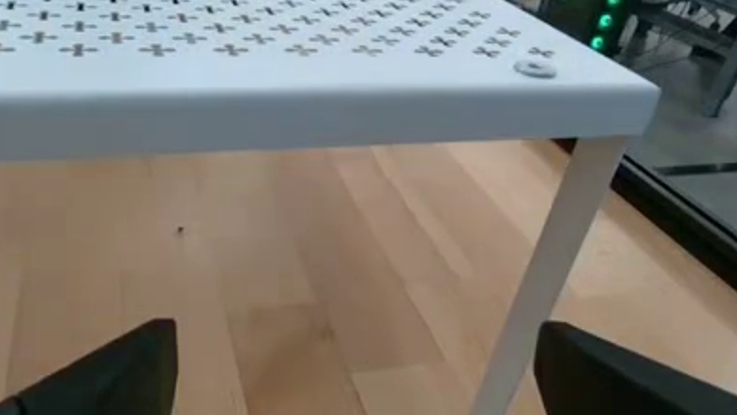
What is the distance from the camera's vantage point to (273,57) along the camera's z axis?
13.1 centimetres

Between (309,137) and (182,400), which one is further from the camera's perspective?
(182,400)

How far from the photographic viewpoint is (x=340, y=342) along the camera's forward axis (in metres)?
0.288

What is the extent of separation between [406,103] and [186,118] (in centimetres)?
4.5

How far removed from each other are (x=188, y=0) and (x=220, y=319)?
0.549ft

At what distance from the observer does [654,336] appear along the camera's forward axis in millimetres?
337

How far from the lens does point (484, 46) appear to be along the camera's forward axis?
160 mm

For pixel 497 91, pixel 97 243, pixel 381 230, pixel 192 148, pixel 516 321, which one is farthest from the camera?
pixel 381 230

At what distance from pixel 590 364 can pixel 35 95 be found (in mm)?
100

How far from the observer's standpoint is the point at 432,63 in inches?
5.63

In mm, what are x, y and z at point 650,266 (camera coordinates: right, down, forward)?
(171, 37, 393)

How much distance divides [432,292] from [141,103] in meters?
0.243

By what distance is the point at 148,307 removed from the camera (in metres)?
0.281

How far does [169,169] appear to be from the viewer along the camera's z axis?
1.272ft

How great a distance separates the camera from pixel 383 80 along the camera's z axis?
0.129 meters

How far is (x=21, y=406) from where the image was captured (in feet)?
0.216

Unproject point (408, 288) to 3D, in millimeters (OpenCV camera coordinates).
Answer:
(20, 44, 331)

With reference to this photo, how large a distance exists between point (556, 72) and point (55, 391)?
0.410 ft

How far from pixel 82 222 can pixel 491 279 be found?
0.230 metres

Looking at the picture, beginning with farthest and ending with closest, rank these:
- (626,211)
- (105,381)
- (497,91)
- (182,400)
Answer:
(626,211), (182,400), (497,91), (105,381)

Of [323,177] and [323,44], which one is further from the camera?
[323,177]

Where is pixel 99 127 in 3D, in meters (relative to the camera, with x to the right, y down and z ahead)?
(-0.049, -0.015, 0.109)

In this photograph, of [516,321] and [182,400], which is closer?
[516,321]
